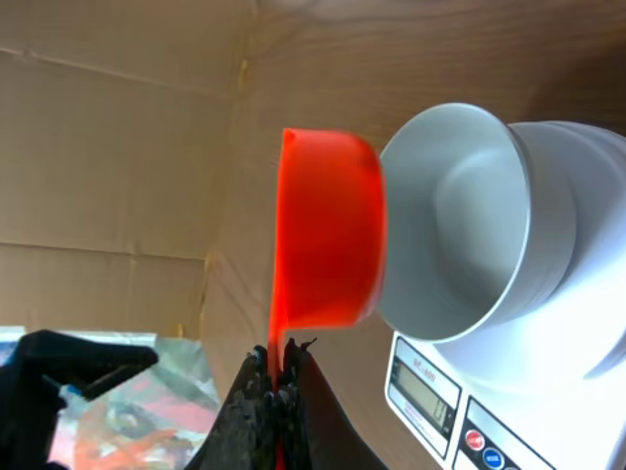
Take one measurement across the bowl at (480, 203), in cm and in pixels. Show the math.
Real size ≈ 10.9 cm
Edge pixels: (476, 327), (480, 108)
Apparent size = √((480 - 476)² + (327 - 108)²) = 219 px
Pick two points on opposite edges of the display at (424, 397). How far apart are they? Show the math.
Real size ≈ 4.9 cm
Edge pixels: (397, 372), (445, 418)
Apparent size = √((445 - 397)² + (418 - 372)²) = 66 px
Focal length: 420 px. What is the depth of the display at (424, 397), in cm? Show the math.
Depth = focal length × real size / apparent size = 420 × 4.9 / 66 = 31.2 cm
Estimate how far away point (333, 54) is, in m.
0.529
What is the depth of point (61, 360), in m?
0.275
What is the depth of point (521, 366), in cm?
20.8
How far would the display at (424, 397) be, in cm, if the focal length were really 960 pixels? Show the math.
Depth = focal length × real size / apparent size = 960 × 4.9 / 66 = 71.3 cm
